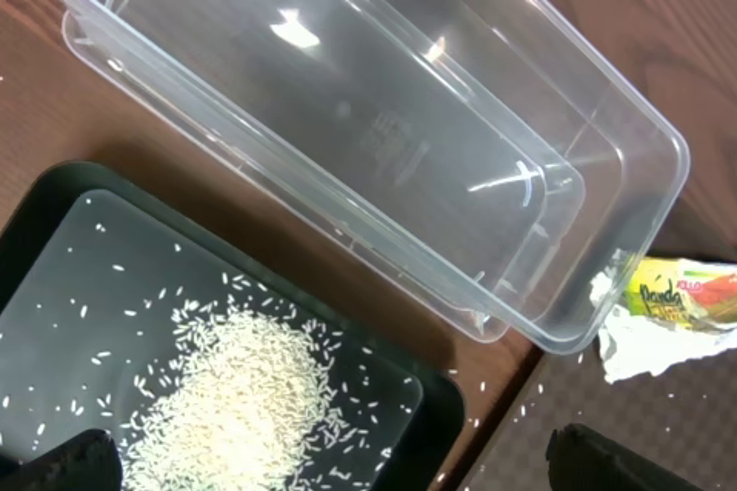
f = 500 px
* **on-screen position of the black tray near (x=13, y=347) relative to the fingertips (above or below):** Above
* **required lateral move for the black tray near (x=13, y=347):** Left
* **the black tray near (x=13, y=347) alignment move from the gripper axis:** Left by 173mm / down by 82mm
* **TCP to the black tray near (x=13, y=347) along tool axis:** 156mm
